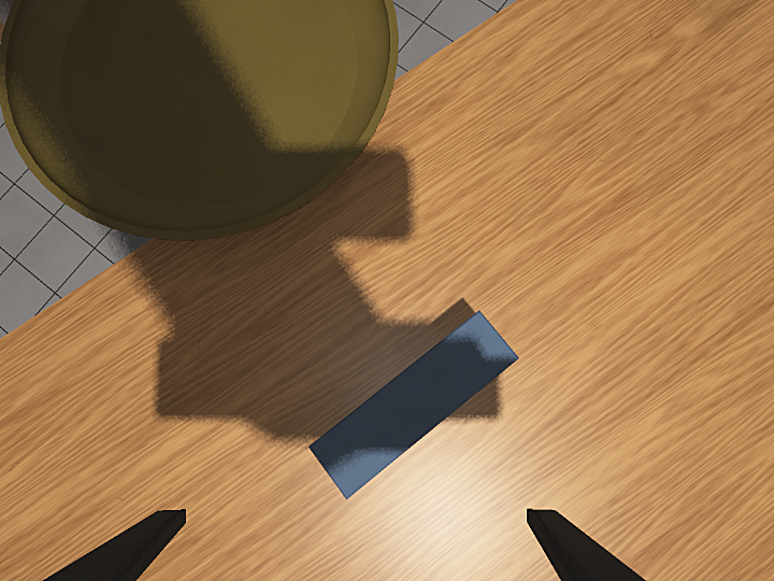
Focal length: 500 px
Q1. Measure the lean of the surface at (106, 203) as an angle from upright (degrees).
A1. 56°.

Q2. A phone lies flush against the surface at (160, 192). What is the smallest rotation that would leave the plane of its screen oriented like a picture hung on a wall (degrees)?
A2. 90°.

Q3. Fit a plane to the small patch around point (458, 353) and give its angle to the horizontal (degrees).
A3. 0°.

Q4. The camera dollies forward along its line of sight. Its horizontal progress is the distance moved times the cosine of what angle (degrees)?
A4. 80°.

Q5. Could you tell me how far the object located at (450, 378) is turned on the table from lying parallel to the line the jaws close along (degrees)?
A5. 38°.

